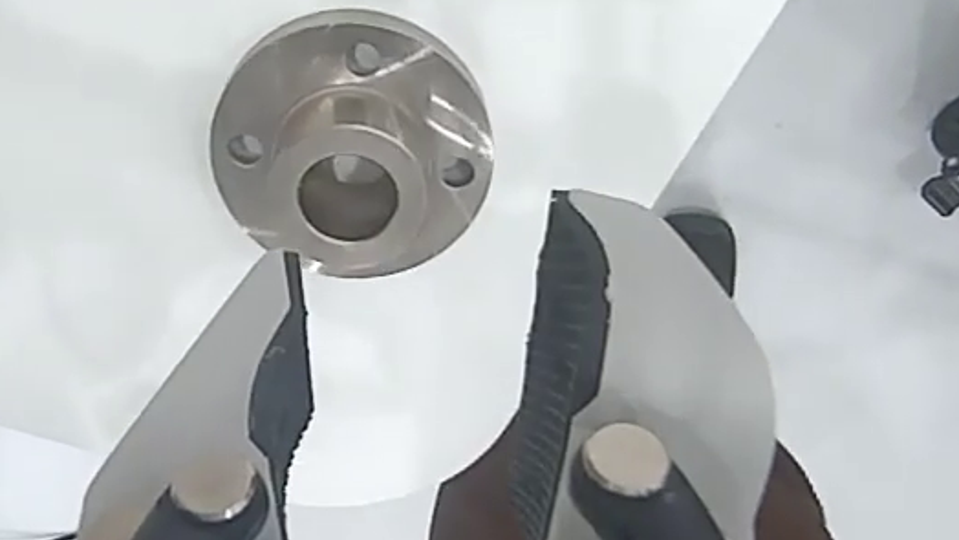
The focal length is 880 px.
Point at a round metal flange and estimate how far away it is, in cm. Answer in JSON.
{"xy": [354, 154], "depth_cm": 16.1}
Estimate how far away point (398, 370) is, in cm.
21.6
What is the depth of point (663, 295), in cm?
10.4
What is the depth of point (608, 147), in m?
0.182
